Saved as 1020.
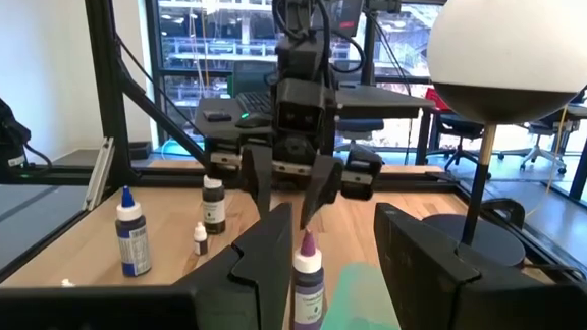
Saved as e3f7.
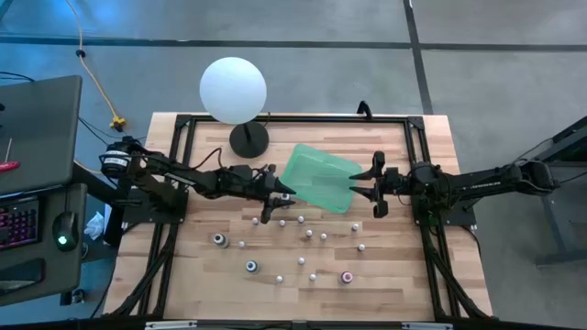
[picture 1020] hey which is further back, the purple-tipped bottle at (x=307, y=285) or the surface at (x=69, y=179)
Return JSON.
{"estimate": "surface at (x=69, y=179)"}

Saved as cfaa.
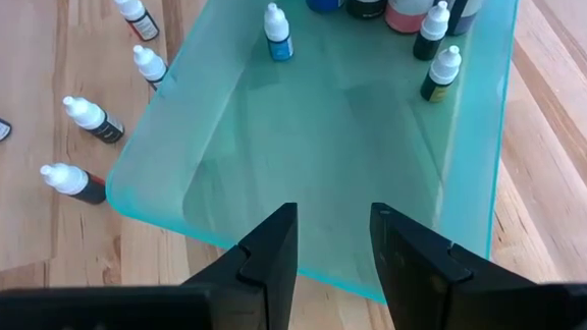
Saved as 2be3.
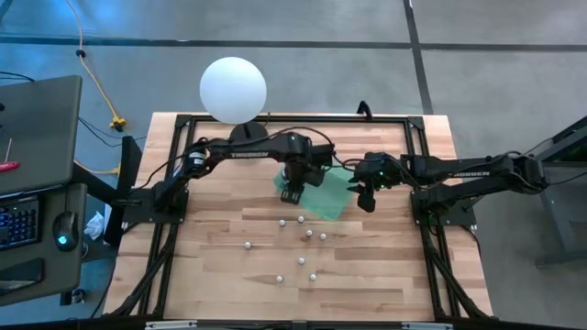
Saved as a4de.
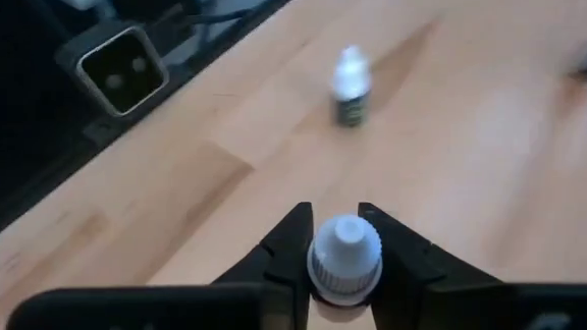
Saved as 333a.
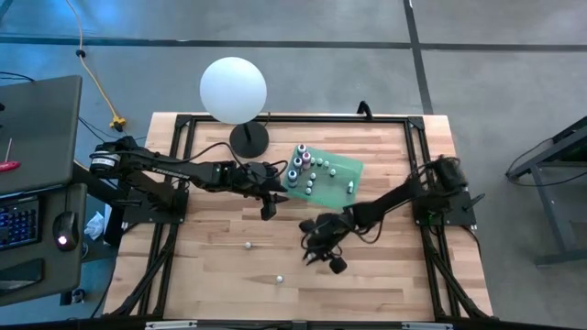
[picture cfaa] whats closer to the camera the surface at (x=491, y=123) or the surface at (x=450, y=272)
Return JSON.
{"estimate": "surface at (x=450, y=272)"}

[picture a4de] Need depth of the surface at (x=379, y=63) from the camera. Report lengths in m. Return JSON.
{"estimate_m": 0.23}

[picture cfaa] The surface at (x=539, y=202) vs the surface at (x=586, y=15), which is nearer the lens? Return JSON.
{"estimate": "surface at (x=539, y=202)"}

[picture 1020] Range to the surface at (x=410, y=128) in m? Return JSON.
{"estimate_m": 3.29}

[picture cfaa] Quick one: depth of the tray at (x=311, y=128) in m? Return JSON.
{"estimate_m": 0.25}

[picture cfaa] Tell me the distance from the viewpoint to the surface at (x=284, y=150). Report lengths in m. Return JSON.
{"estimate_m": 0.24}

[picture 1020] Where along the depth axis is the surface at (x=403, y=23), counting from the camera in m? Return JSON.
{"estimate_m": 3.27}

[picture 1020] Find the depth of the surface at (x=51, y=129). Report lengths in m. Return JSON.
{"estimate_m": 3.09}

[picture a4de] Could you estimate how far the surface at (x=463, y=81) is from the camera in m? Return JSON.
{"estimate_m": 0.21}

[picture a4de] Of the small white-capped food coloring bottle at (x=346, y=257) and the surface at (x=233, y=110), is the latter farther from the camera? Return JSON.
{"estimate": true}

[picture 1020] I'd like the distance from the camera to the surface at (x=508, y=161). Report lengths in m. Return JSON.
{"estimate_m": 3.56}

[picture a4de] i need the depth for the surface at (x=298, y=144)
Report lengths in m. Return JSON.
{"estimate_m": 0.20}

